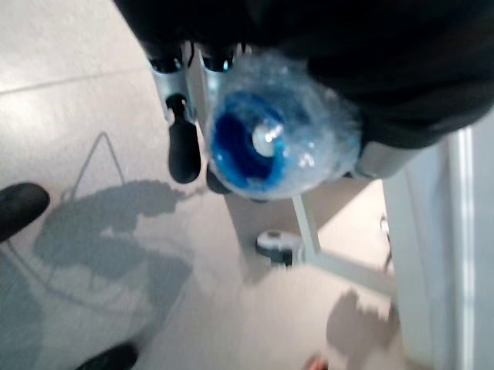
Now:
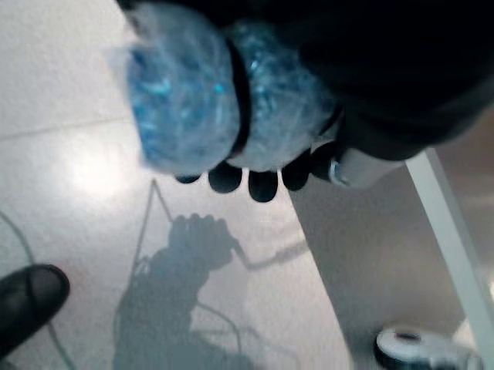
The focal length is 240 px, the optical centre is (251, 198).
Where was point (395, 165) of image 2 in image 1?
on the gripper
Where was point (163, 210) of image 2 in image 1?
[107, 157]
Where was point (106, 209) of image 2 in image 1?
[62, 157]
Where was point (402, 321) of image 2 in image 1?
[275, 227]
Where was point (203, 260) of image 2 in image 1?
[141, 192]
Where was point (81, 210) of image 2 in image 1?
[42, 158]
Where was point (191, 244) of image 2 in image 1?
[132, 182]
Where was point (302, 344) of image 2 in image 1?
[211, 241]
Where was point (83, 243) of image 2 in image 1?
[49, 182]
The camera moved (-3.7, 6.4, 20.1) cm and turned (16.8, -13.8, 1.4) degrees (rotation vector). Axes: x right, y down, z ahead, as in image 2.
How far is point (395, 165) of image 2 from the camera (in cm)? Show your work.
Same point in image 1: it moves with the camera, so can't triangulate
Estimated depth: about 8.7 cm
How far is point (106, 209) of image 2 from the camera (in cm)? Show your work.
Same point in image 1: (62, 157)
Lens distortion: small
With the camera's turn undone = (62, 157) rotated by (-16.8, 13.8, -1.4) degrees = (143, 232)
Disparity in x = 143 - 106 = 37 px
Pixels from centre = 143 - 251 = -108 px
Depth = (focal length * move right - pixels from centre * move ahead) / disparity = (240 * (-3.7) - (-108) * 20.1) / 37 = (-888 - (-2170.8)) / 37 = 1282.8 / 37 = 34.7 cm
